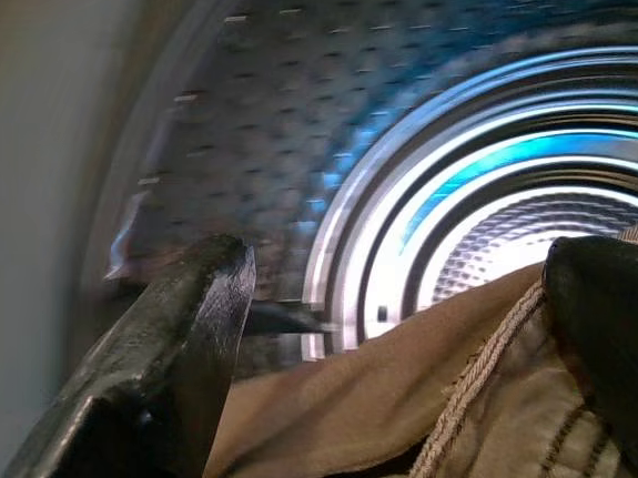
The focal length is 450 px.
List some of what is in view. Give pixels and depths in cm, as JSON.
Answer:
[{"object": "washer drum", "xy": [336, 138], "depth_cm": 50.2}]

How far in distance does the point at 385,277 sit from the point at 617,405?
49.2cm

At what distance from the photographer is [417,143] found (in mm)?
528

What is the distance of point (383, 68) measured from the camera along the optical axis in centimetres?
46.3

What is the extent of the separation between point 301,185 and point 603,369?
17.27 inches

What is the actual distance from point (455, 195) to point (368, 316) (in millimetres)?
185

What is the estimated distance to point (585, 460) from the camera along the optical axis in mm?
78

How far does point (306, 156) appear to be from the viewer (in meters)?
0.488

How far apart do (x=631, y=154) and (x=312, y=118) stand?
352mm

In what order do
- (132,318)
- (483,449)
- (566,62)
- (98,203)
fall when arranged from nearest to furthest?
1. (132,318)
2. (483,449)
3. (98,203)
4. (566,62)

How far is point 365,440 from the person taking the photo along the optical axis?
104 mm

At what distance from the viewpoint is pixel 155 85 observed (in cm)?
27.9

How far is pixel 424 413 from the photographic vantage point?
0.101m

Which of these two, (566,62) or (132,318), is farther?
(566,62)

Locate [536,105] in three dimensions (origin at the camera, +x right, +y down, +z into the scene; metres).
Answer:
(0.244, -0.149, 0.497)

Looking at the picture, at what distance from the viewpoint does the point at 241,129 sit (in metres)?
0.390

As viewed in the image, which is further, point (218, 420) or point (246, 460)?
point (246, 460)

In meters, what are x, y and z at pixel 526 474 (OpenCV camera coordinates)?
(0.039, 0.044, 0.082)
